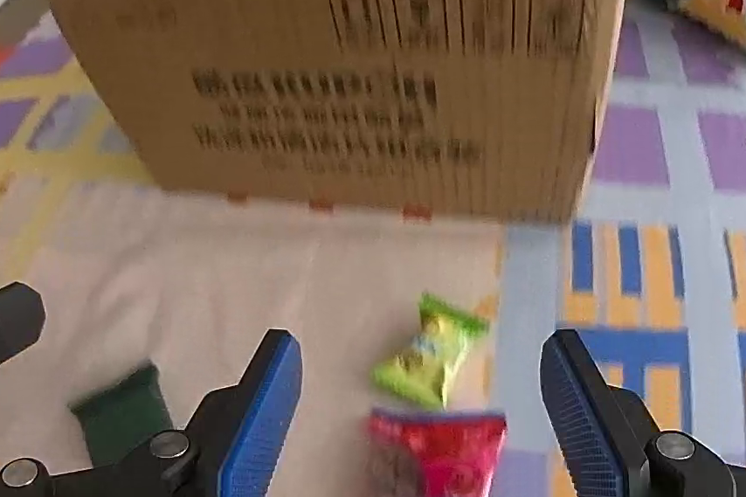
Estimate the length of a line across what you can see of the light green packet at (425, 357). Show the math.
Real size ≈ 4.4 cm
Opposite edges: (402, 399), (455, 307)
Apparent size = √((455 − 402)² + (399 − 307)²) = 106 px
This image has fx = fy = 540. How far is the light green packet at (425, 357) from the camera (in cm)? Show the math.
Distance from the camera = focal length × real size / apparent size = 540 × 4.4 / 106 = 22.4 cm
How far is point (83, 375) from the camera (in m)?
0.23
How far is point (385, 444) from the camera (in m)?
0.19
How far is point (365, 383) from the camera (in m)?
0.22
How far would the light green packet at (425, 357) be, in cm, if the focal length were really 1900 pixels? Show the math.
Distance from the camera = focal length × real size / apparent size = 1900 × 4.4 / 106 = 78.9 cm
